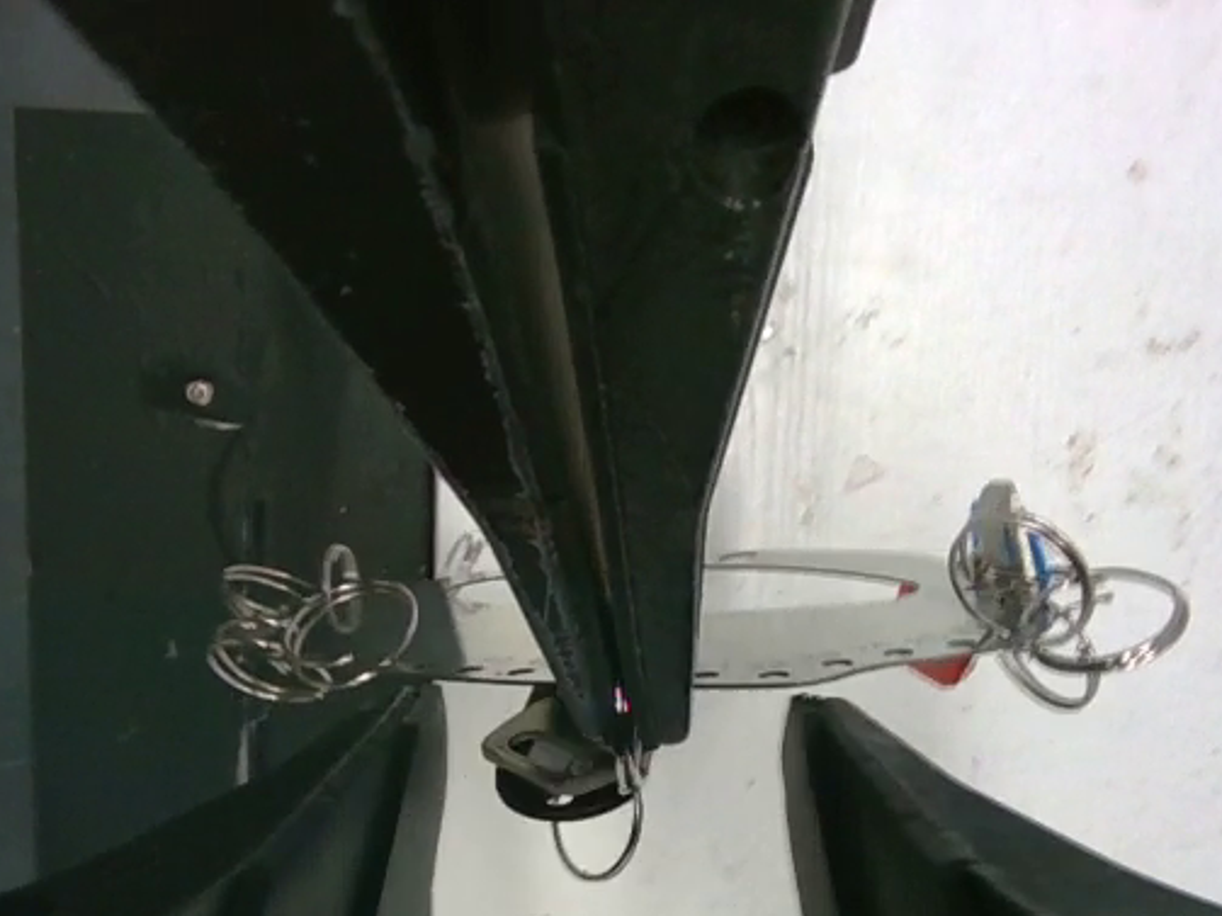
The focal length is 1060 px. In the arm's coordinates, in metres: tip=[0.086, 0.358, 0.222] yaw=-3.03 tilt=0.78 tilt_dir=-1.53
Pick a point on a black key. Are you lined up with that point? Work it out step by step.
Black key: pixel (542, 759)
Where the gripper would land if lowered straight down: (612, 707)
Offset right in the image ≈ -0.010 m
Offset up in the image ≈ -0.007 m
Image right, in the arm's axes = (cos(yaw), sin(yaw)) = (cos(-3.03), sin(-3.03)) = (-0.994, -0.111)
Image up, in the arm's axes = (-sin(yaw), cos(yaw)) = (0.111, -0.994)
Move = offset right · image right + offset up · image up = -0.010 · (-0.994, -0.111) + (-0.007) · (0.111, -0.994) = (0.009, 0.008) m
Goal = tip + move = (0.086, 0.358) + (0.009, 0.008) = (0.095, 0.366) m
Length of the move = √(0.009² + 0.008²) = 0.012 m
Lined up (within 0.02 m)? 0.012 < 0.02, so yes
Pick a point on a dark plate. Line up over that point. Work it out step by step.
Dark plate: pixel (146, 363)
Where the gripper would land if lowered straight down: (612, 707)
Offset right in the image ≈ -0.140 m
Offset up in the image ≈ 0.069 m
Image right, in the arm's axes = (cos(yaw), sin(yaw)) = (cos(-3.03), sin(-3.03)) = (-0.994, -0.111)
Image up, in the arm's axes = (-sin(yaw), cos(yaw)) = (0.111, -0.994)
Move = offset right · image right + offset up · image up = -0.140 · (-0.994, -0.111) + 0.069 · (0.111, -0.994) = (0.147, -0.053) m
Goal = tip + move = (0.086, 0.358) + (0.147, -0.053) = (0.233, 0.305) m
Length of the move = √(0.147² + (-0.053)²) = 0.156 m
Lined up already (within 0.02 m)? 0.156 ≥ 0.02, so no
